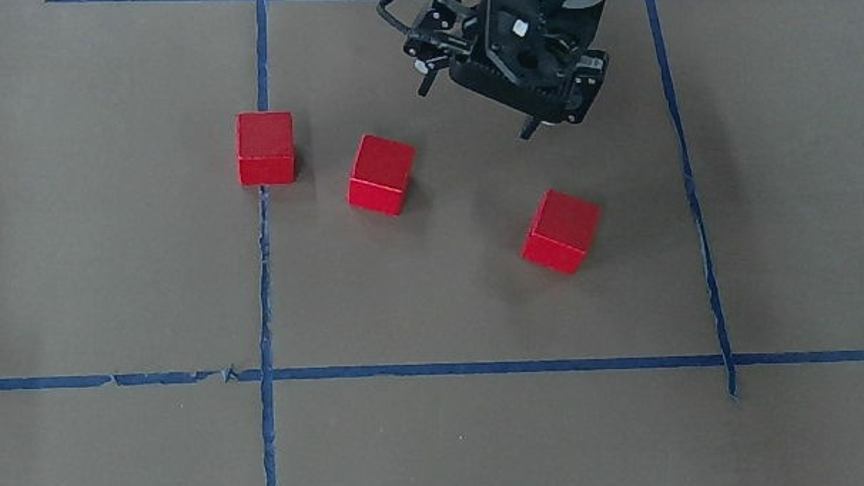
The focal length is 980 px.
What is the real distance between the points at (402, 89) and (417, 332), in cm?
25.3
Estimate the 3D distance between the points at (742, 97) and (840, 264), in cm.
18.9
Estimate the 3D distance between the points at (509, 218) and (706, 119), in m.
0.232
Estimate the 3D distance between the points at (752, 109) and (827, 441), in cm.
33.0
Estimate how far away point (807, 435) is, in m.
0.836
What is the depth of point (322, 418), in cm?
81.7
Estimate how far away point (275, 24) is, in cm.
97.7
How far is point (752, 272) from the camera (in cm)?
89.1
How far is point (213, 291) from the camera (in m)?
0.865
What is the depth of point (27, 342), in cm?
84.2
